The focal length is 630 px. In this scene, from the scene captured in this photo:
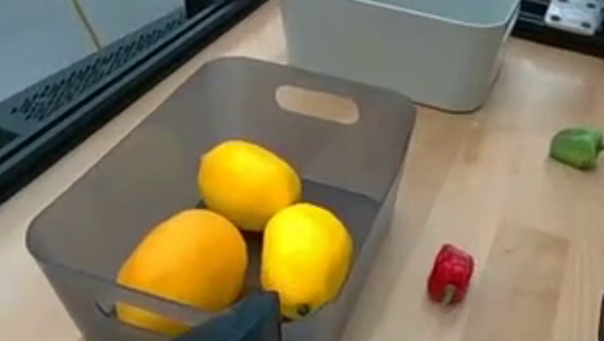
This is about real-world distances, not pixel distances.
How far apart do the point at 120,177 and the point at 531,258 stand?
0.249 m

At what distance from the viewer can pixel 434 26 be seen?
18.57 inches

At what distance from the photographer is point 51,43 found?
2.375 m

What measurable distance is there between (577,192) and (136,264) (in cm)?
30.7

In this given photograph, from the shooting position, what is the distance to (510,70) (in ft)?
1.893

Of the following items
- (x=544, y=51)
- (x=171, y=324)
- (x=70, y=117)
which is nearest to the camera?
(x=171, y=324)

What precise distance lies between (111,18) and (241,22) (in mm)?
2099

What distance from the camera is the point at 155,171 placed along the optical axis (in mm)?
373

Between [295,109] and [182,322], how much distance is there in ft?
0.632

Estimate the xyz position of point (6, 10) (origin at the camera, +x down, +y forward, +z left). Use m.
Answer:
(-0.591, 2.573, 1.093)

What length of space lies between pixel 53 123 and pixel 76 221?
17.5 cm

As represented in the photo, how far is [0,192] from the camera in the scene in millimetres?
428

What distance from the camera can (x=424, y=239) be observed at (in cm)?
40.0

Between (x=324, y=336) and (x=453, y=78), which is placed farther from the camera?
(x=453, y=78)

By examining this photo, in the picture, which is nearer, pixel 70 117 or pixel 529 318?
pixel 529 318

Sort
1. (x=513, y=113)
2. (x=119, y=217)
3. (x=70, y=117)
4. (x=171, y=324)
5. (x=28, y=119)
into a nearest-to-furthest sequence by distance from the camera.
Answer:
(x=171, y=324) < (x=119, y=217) < (x=70, y=117) < (x=513, y=113) < (x=28, y=119)

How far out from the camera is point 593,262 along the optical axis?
1.250 feet

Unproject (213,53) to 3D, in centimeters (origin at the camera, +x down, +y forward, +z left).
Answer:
(-10.3, 58.7, 7.6)

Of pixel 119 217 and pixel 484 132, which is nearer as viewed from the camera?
pixel 119 217

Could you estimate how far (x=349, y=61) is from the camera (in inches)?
20.83

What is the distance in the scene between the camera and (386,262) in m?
0.384

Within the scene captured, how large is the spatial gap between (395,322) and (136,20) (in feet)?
7.926

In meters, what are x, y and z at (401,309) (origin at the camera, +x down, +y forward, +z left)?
(0.080, 0.354, -0.058)
